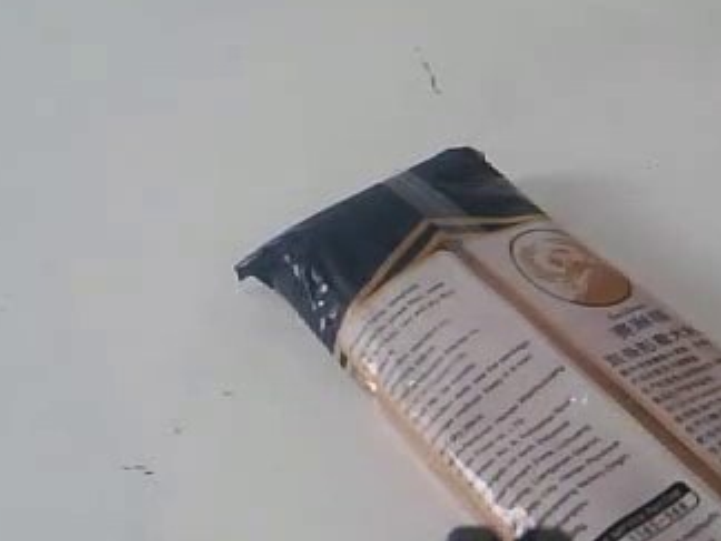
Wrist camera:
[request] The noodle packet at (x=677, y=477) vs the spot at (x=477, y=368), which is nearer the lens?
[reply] the noodle packet at (x=677, y=477)
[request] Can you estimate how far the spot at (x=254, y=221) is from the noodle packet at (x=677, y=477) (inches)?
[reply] roughly 8.1 inches
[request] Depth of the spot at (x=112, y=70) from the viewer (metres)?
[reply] roughly 0.522 metres
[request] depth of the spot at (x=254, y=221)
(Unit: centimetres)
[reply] roughly 41.2 centimetres
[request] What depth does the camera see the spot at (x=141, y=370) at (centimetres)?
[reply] roughly 35.6 centimetres
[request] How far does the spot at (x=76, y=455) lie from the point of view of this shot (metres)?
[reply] roughly 0.332 metres
